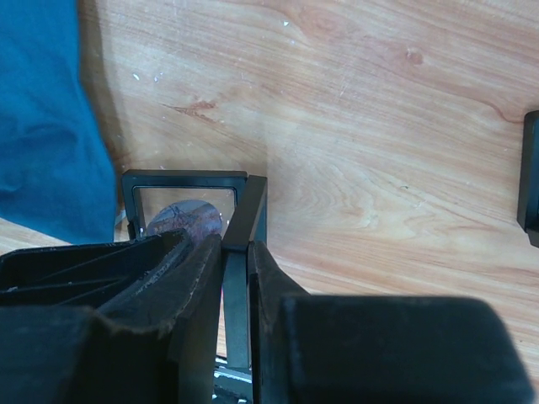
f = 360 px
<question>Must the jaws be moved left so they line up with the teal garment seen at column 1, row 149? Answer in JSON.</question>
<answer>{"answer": true}</answer>
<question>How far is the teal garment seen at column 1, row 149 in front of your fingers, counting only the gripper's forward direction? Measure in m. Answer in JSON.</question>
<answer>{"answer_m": 0.071}</answer>
